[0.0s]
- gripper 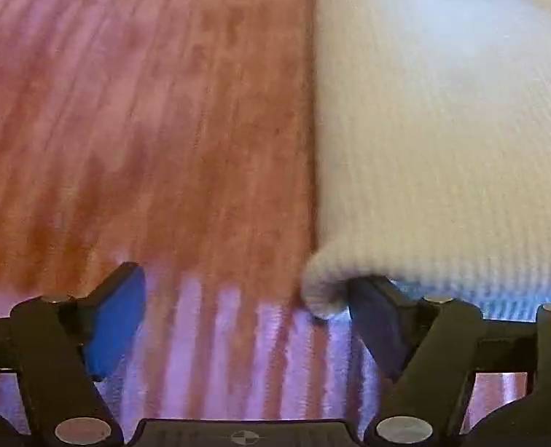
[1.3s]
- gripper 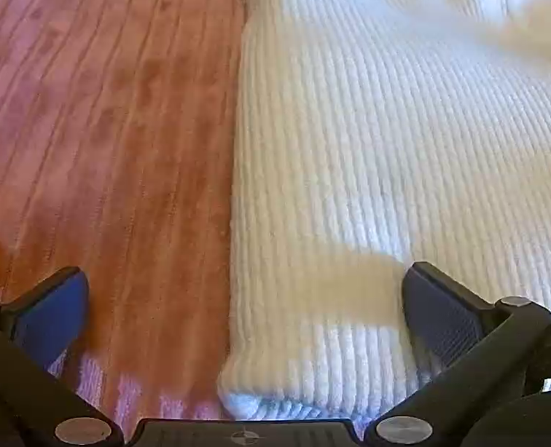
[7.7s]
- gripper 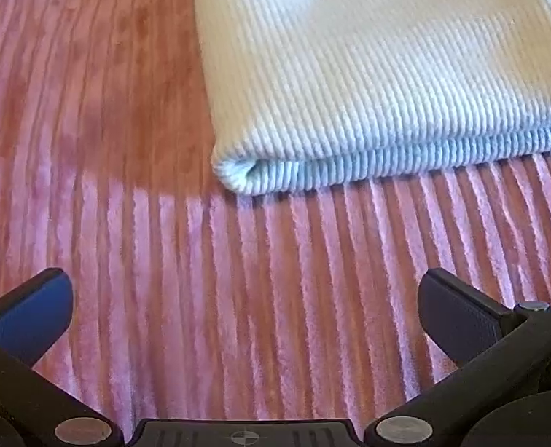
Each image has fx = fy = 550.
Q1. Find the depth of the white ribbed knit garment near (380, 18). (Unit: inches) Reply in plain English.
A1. Maybe 9.2 inches.

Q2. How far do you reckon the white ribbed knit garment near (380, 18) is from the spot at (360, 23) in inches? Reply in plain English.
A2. roughly 0.4 inches

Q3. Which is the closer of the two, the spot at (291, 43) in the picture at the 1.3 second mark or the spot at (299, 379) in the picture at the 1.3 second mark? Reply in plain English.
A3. The spot at (299, 379) in the picture at the 1.3 second mark is closer.

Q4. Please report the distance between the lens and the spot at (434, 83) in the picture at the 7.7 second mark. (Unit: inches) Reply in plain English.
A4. The depth is 8.5 inches.

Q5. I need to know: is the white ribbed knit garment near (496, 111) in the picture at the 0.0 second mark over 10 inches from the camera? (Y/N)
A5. N

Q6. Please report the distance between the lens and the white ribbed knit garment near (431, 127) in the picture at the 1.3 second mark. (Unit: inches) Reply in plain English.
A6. It's about 6.7 inches away.

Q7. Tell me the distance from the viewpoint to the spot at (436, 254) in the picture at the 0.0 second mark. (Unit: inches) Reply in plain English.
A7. 5.6 inches.

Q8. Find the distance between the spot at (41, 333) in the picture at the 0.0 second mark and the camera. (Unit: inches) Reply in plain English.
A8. Close to 3.5 inches.

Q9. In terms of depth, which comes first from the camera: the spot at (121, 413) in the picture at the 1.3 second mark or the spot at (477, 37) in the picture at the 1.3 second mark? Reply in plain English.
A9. The spot at (121, 413) in the picture at the 1.3 second mark, by the look of it.

